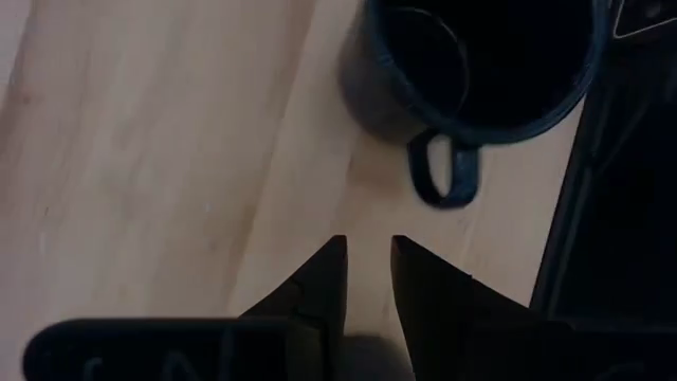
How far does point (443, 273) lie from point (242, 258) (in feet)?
0.505

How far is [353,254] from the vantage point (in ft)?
0.719

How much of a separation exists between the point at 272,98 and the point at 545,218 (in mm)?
209

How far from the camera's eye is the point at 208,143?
0.652 ft

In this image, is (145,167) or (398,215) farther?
(398,215)

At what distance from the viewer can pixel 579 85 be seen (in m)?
0.143

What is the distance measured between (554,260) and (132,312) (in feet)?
0.922

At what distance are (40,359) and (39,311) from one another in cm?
20.4

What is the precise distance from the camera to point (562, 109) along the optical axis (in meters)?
0.143

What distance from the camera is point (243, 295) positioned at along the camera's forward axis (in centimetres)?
20.6

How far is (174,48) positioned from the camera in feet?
0.632

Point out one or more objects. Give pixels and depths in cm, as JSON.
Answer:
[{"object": "black mug", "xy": [464, 64], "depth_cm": 22.1}]

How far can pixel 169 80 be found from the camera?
193 millimetres

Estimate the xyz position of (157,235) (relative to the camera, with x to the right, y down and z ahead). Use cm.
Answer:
(-10.5, 2.4, 19.5)

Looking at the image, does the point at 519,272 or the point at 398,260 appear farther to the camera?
the point at 519,272

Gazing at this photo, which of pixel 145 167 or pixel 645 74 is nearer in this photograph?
pixel 145 167

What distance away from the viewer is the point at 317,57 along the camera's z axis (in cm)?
21.0

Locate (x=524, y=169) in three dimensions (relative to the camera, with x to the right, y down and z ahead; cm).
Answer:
(13.1, -1.7, 24.3)
